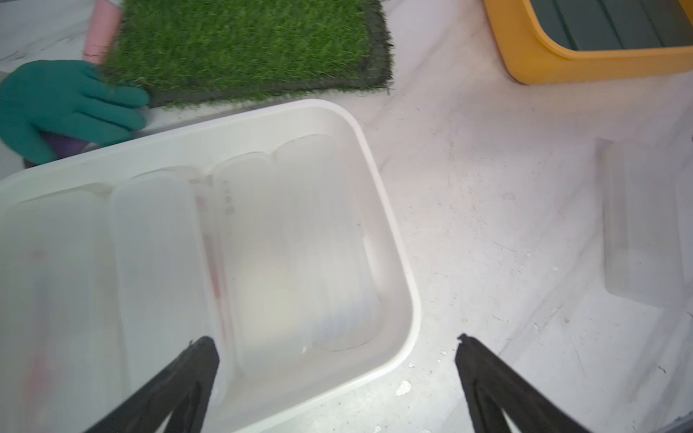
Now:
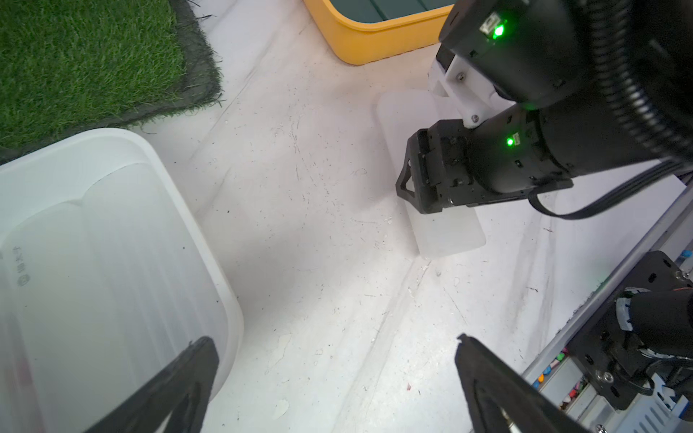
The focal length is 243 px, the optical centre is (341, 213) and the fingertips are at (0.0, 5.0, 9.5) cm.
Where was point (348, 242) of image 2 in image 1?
[486, 261]
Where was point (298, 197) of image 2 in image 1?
[445, 204]
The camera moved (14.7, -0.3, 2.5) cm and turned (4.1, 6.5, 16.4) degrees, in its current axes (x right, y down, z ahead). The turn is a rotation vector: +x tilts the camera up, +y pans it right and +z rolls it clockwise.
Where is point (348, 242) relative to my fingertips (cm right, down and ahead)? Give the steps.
In image 1: (486, 261)
Lens distortion: small
Corrected for the turn = (486, 261) rotated by (-4.1, -6.5, -16.4) degrees = (462, 238)
Disparity in x = 462 − 348 = 114 px
Pixels from centre = 462 − 341 = 121 px
Depth = (focal length × move right − pixels from centre × move ahead) / disparity = (243 × 14.7 − 121 × 2.5) / 114 = (3572.1 − 302.5) / 114 = 3269.6 / 114 = 28.7 cm
Right of the camera ≈ 0.9 cm
Down from the camera ≈ 3.2 cm
From the fingertips = (right, down, depth) − fingertips = (0.9, 3.2, 28.7) − (0.0, 5.0, 9.5) = (0.9, -1.8, 19.2) cm
Between the fingers? no
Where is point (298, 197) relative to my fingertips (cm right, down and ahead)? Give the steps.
In image 1: (445, 204)
Lens distortion: small
Corrected for the turn = (445, 204) rotated by (-4.1, -6.5, -16.4) degrees = (410, 197)
Disparity in x = 410 − 298 = 112 px
Pixels from centre = 410 − 341 = 69 px
Depth = (focal length × move right − pixels from centre × move ahead) / disparity = (243 × 14.7 − 69 × 2.5) / 112 = (3572.1 − 172.5) / 112 = 3399.6 / 112 = 30.4 cm
Right of the camera = (x − centre x) × depth / focal length = (298 − 341) × 30.4 / 243 = -5.4 cm
Down from the camera = (y − centre y) × depth / focal length = (197 − 213) × 30.4 / 243 = -2.0 cm
From the fingertips = (right, down, depth) − fingertips = (-5.4, -2.0, 30.4) − (0.0, 5.0, 9.5) = (-5.4, -7.0, 20.9) cm
Between the fingers? no
